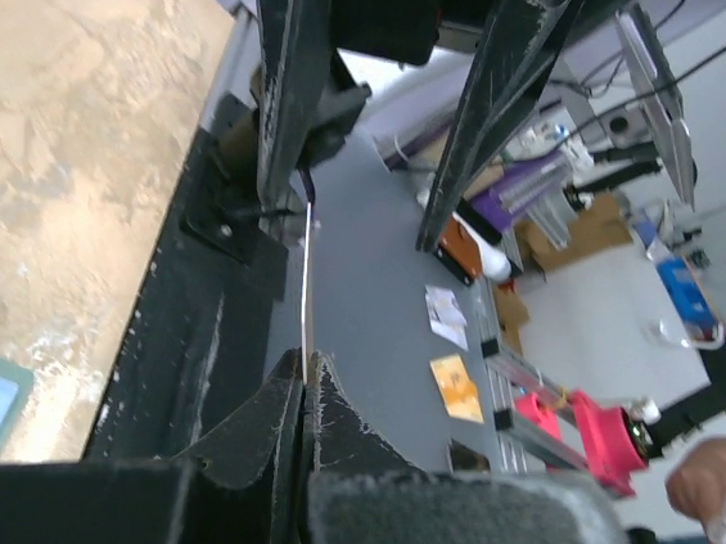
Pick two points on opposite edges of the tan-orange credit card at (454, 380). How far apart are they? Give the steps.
Physical size ≈ 8.0 cm
Edges: (446, 358), (469, 419)
Size in pixels = √((469 - 446)² + (419 - 358)²) = 65 px
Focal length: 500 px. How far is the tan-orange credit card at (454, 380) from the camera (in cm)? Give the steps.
Distance from the camera = focal length · physical size / size in pixels = 500 · 8.0 / 65 = 61.5 cm
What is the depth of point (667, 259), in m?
2.56
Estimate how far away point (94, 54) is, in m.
0.41
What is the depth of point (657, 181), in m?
2.75
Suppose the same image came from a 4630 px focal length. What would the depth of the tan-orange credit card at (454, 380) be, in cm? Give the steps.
Distance from the camera = focal length · physical size / size in pixels = 4630 · 8.0 / 65 = 569.8 cm
